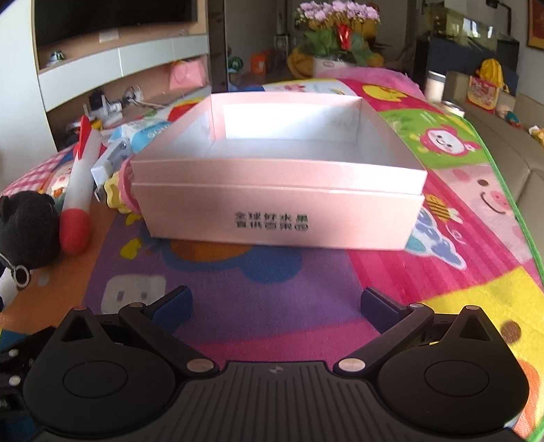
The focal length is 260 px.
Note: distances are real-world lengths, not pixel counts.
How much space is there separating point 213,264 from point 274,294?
0.048 m

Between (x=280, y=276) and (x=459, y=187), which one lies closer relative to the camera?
(x=280, y=276)

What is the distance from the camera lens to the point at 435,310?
137mm

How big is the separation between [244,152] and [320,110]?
107 mm

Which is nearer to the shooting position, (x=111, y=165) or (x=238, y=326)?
(x=238, y=326)

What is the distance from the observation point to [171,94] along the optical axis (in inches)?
71.33

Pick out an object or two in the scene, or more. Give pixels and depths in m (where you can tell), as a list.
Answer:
- mat [462,296]: 0.145 m
- open pink box [279,200]: 0.154 m
- rocket [79,189]: 0.189 m
- plush [27,231]

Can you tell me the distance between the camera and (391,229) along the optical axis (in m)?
0.163

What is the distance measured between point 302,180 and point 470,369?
12.4cm

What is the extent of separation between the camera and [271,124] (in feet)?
1.024

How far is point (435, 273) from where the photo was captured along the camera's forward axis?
0.162 m

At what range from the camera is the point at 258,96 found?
0.946ft

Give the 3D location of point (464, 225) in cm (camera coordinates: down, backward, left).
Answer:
(0.3, -22.3, -20.9)

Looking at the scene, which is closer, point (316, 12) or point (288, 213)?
point (288, 213)

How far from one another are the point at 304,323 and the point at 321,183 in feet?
0.266

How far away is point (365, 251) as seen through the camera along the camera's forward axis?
179mm

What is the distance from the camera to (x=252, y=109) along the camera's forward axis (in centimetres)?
30.1

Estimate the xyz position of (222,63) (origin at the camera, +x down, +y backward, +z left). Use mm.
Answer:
(-1639, -2277, 514)
